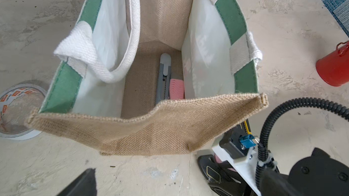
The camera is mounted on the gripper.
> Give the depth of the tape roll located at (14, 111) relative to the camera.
310 mm
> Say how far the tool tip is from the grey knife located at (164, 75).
303 mm
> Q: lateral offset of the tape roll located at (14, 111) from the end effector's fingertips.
304 mm left
